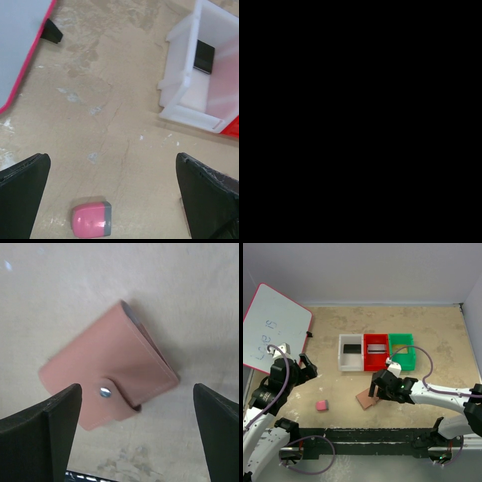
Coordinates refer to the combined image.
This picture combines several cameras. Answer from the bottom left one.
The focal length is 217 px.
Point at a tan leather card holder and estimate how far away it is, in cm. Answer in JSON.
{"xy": [109, 370], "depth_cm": 16.5}
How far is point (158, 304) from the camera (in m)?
0.159
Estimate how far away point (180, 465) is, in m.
0.207
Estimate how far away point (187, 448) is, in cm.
19.8
